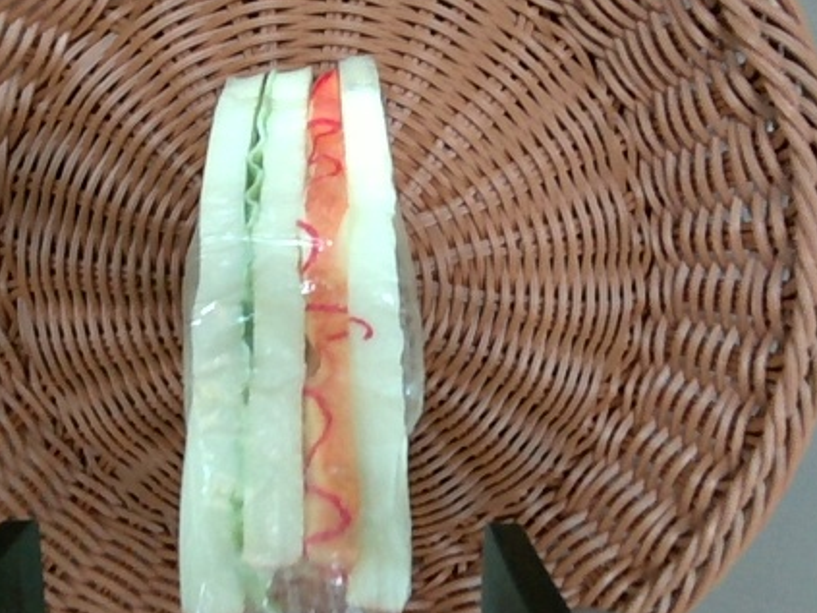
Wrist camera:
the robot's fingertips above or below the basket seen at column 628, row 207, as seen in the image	Below.
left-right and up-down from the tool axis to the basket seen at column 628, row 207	Right 11.2cm; up 6.6cm.
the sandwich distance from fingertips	4.2cm.
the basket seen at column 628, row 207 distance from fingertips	15.9cm.
